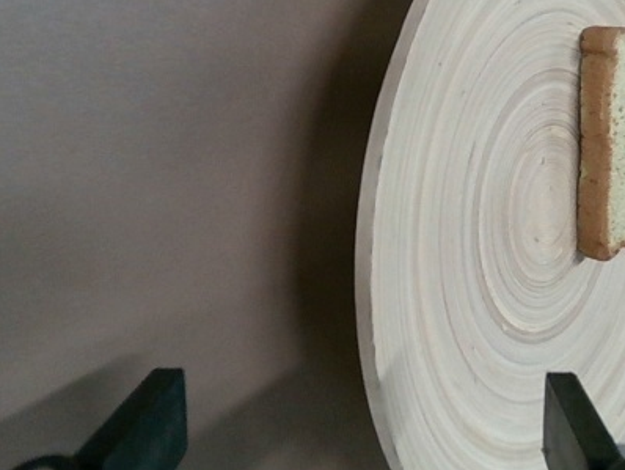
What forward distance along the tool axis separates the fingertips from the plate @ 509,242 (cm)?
10.7cm
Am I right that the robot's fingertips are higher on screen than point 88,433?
yes
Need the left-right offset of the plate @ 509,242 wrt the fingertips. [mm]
right: 56mm
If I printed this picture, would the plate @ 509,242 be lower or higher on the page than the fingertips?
higher
